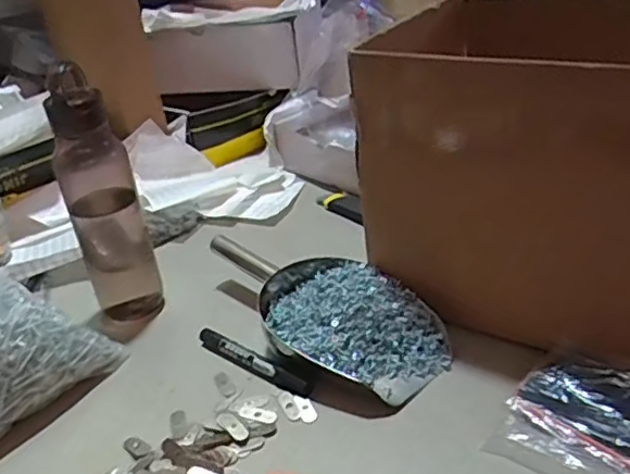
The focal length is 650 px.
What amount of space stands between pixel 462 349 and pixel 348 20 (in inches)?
24.43

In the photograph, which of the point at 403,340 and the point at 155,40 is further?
the point at 155,40

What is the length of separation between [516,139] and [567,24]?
0.830ft

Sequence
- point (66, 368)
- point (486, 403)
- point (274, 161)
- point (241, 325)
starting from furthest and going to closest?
point (274, 161), point (241, 325), point (66, 368), point (486, 403)

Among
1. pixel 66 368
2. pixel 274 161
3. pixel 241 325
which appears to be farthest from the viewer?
pixel 274 161

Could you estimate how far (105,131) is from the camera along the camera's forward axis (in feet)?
1.934

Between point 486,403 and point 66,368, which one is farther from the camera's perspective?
point 66,368

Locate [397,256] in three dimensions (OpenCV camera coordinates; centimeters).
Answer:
(7.6, 1.8, 60.3)

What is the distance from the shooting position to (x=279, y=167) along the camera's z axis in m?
0.913

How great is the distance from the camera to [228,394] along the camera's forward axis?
548 mm

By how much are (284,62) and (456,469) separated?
678mm

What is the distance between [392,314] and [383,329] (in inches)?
0.62

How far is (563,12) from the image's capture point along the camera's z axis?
65.3cm

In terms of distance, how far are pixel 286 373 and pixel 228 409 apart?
5.5 cm

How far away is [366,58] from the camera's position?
512mm

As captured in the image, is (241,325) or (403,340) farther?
(241,325)

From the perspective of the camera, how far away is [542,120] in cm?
46.1

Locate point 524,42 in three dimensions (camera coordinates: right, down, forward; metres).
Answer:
(0.226, -0.209, 0.704)

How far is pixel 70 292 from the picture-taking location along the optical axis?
726 millimetres

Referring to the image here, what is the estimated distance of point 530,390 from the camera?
492 mm

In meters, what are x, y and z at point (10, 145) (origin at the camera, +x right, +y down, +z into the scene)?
(-0.378, -0.114, 0.809)

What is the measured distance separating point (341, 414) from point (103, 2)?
607 millimetres

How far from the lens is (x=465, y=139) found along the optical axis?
508 millimetres
